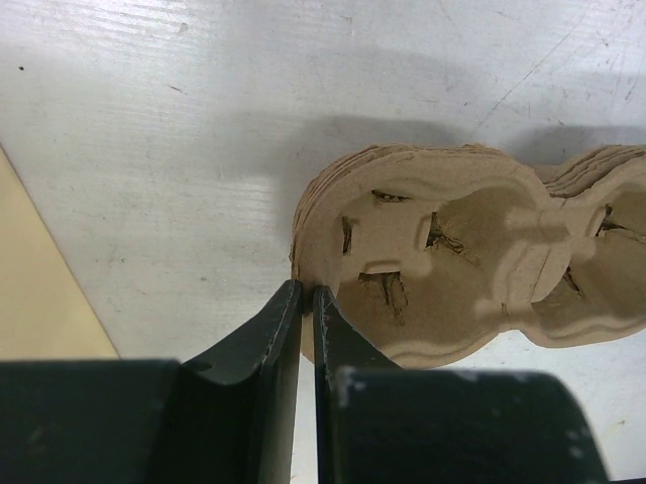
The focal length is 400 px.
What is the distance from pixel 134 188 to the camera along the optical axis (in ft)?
0.62

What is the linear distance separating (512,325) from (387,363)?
131mm

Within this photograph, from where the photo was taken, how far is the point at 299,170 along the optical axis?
0.651 ft

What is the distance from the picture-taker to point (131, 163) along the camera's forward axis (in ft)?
0.60

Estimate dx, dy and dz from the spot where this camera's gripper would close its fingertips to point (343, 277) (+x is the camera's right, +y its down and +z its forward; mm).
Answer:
(16, -2, 39)

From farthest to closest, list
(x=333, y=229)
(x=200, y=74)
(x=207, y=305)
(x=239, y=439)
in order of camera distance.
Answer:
1. (x=207, y=305)
2. (x=200, y=74)
3. (x=333, y=229)
4. (x=239, y=439)

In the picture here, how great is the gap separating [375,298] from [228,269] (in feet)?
0.28

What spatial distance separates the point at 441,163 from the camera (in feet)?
0.46

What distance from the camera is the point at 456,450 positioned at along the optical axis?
29 millimetres

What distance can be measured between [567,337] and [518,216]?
0.253 ft

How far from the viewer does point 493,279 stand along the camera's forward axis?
17.3cm

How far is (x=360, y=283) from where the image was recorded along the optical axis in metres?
0.20

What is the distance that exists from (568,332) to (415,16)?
165 mm

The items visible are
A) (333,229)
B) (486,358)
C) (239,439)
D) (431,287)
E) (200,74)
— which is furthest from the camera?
(486,358)

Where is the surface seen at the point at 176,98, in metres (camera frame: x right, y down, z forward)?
(-0.063, -0.065, 0.172)

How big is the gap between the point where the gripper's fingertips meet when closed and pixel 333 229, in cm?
2.5

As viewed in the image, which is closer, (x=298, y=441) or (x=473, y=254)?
(x=298, y=441)

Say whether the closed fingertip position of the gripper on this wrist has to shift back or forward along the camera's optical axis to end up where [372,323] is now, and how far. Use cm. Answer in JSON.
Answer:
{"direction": "forward", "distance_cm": 3.0}

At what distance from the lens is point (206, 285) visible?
22.3cm

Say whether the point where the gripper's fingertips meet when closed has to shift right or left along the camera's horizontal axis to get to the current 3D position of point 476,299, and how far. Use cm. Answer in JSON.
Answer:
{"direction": "right", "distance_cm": 7.7}

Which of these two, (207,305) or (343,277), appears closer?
(343,277)

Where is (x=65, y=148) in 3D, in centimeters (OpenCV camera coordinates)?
(-11.4, -4.4, 17.5)

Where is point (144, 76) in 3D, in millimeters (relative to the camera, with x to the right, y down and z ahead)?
(-74, -72, 166)

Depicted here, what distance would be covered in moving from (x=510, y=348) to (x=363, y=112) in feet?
0.70

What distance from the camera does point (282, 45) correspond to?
0.17m

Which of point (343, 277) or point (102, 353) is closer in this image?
point (343, 277)

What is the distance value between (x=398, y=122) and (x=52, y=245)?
0.18 meters
